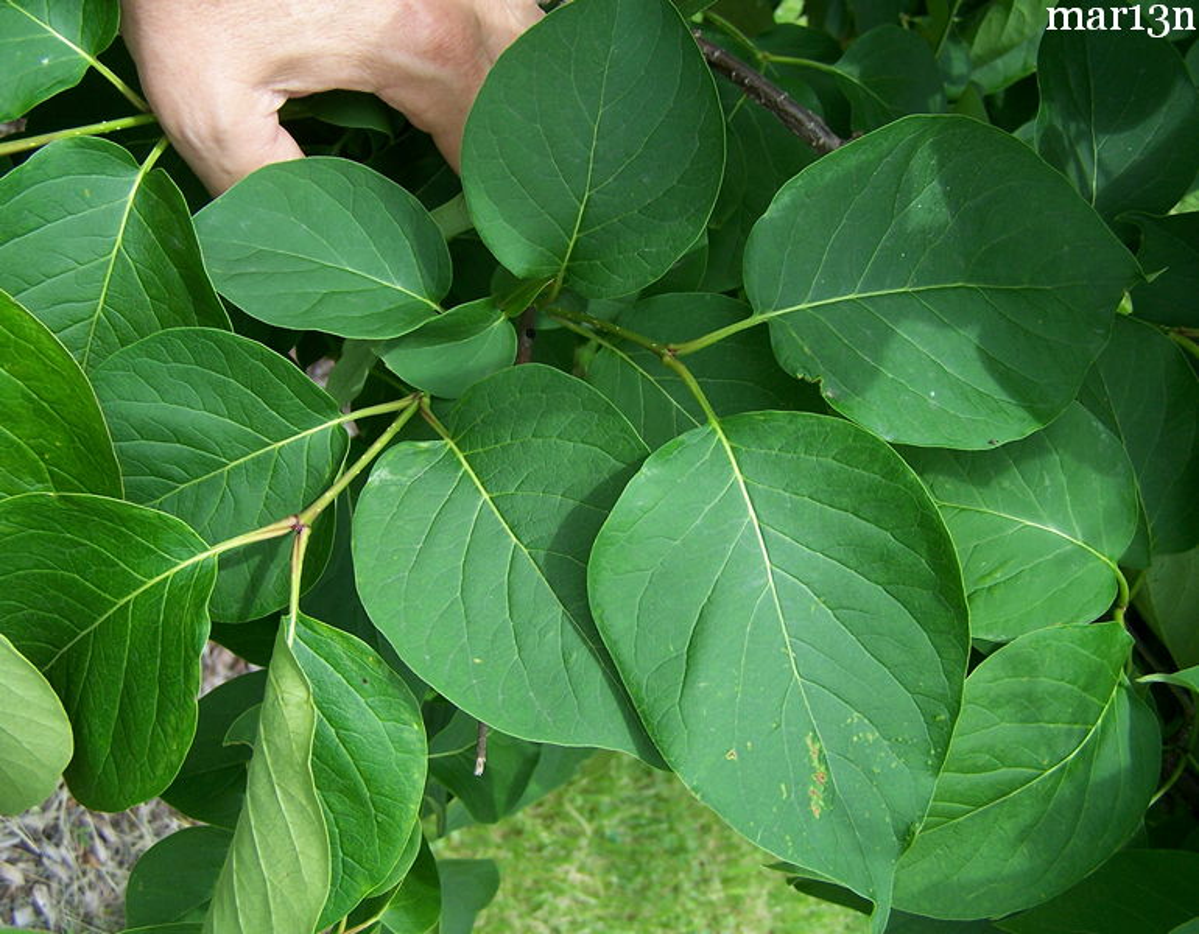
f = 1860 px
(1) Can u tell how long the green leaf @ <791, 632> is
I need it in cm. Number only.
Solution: 11.0
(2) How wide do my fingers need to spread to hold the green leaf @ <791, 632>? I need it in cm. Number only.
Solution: 7.4
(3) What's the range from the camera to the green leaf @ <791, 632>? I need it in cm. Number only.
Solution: 39.9
